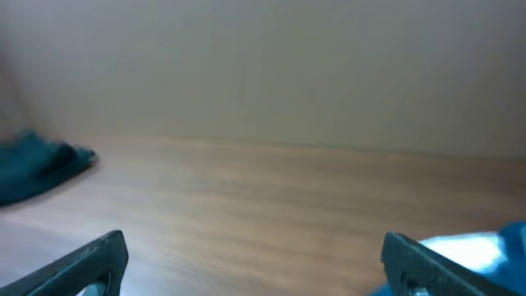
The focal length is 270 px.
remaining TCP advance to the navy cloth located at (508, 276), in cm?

roughly 11.5 cm

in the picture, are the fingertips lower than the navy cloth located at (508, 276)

no

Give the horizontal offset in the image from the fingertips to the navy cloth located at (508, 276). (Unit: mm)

243 mm to the right

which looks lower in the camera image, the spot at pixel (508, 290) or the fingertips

the spot at pixel (508, 290)

